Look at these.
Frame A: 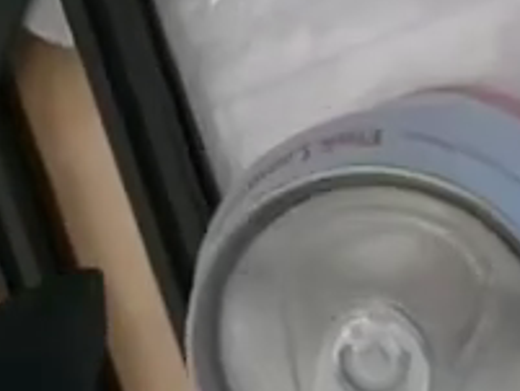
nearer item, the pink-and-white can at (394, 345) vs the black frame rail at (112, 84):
The pink-and-white can.
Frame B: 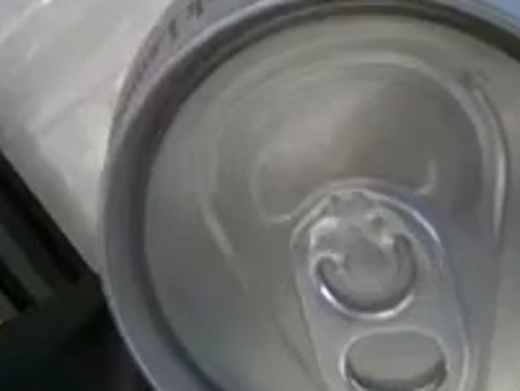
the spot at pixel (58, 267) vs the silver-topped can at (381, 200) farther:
The spot at pixel (58, 267).
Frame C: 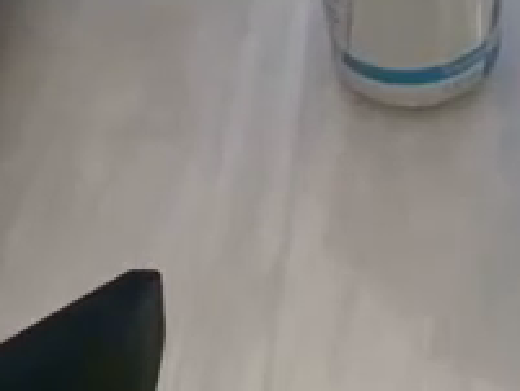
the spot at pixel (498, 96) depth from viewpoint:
25 cm.
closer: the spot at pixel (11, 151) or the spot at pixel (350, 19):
The spot at pixel (350, 19).
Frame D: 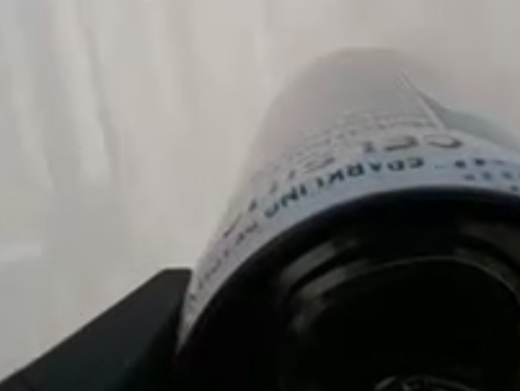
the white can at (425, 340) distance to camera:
8 cm.
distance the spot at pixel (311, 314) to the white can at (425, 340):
1 cm.
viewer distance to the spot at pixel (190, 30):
29 cm.
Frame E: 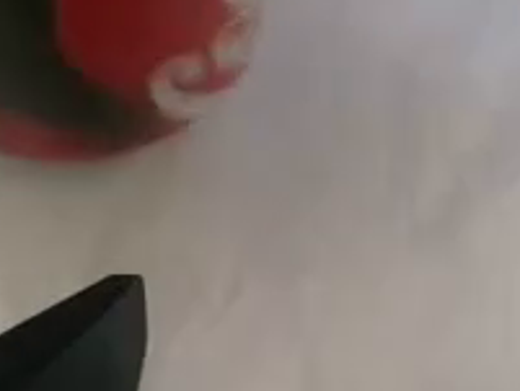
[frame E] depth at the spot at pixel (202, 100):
14 cm.
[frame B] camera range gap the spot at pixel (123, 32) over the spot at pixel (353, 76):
12 cm.
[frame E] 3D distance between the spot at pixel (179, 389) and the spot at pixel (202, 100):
5 cm.
